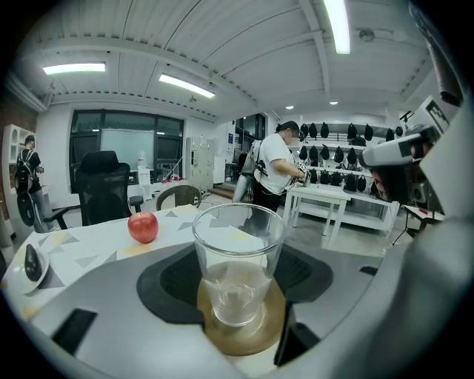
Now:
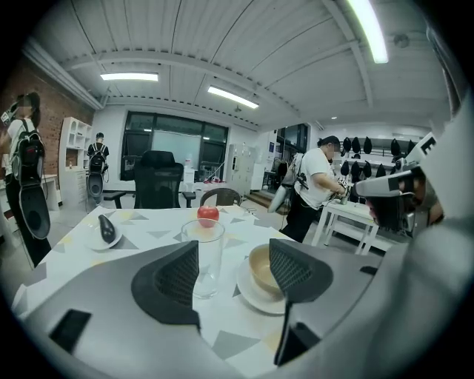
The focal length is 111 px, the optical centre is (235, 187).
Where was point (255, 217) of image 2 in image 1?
[212, 216]
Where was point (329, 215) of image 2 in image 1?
[293, 198]
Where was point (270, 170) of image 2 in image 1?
[231, 162]
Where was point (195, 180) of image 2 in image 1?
[153, 181]
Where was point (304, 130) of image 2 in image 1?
[261, 121]
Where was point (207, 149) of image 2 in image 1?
[162, 144]
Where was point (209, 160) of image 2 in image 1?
[165, 157]
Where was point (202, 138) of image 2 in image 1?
[156, 133]
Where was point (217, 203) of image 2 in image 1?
[175, 204]
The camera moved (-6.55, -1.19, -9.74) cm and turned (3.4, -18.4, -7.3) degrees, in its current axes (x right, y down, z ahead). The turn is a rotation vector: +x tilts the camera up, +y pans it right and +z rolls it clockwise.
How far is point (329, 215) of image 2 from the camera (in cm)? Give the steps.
Match in image 1: (293, 198)
Lens distortion: too large to triangulate
Depth ≈ 207.9 cm
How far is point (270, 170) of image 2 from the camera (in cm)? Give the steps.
Match in image 1: (231, 162)
Lens distortion: small
With the camera's turn undone = (231, 162) rotated by (-3.4, 18.4, 7.3) degrees = (270, 170)
Shift in x = 270 - 270 = 0 px, too small to triangulate
Depth ≈ 507.1 cm
